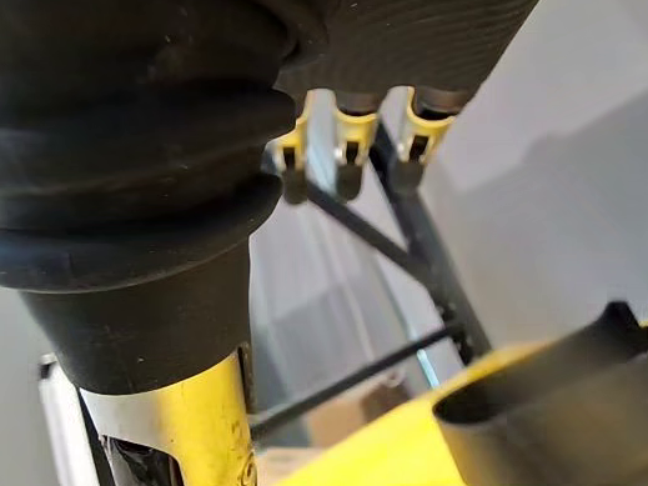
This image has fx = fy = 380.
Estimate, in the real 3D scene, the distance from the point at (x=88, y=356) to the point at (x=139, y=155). 3.9 centimetres
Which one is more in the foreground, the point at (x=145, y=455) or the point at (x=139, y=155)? the point at (x=139, y=155)
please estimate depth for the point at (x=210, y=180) 5.8 centimetres
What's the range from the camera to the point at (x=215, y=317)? 7.0 centimetres
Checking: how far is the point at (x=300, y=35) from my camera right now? 6.4 centimetres
